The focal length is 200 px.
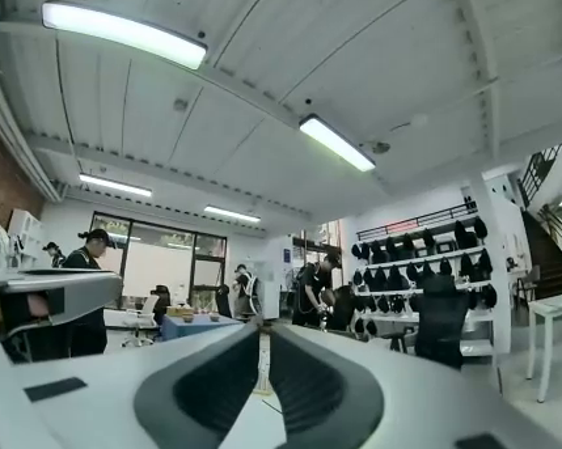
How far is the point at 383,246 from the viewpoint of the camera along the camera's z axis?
3.003 meters

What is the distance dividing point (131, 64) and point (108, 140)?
137.0 centimetres

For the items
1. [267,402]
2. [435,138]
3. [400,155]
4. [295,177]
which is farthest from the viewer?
[295,177]

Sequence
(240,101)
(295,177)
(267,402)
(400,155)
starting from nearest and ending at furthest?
(267,402), (240,101), (400,155), (295,177)

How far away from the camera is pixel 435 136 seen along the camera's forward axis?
221.7 cm

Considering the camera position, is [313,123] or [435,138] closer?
[313,123]

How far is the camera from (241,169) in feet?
9.991

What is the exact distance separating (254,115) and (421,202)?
321.23 inches

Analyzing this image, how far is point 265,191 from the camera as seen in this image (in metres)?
3.808

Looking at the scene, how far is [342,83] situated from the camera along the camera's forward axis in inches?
64.69

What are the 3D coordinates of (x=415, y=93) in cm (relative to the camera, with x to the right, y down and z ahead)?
(143.3, -136.1, 165.2)

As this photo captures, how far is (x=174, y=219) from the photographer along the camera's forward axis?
4.546 meters

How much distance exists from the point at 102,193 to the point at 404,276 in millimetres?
6025

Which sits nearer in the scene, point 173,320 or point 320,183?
point 173,320

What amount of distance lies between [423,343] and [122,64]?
3.689 m

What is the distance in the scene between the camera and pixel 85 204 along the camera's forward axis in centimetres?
322.0

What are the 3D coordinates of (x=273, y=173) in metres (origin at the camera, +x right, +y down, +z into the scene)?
(-0.124, -0.846, 3.210)

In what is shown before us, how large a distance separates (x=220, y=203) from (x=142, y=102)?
110.27 inches

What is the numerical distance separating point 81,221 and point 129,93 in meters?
3.488

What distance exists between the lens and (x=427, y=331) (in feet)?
4.603

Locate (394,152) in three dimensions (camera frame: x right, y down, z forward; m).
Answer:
(1.680, -1.050, 2.628)

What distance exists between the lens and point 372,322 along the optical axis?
2.759 m

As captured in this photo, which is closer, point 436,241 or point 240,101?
point 240,101
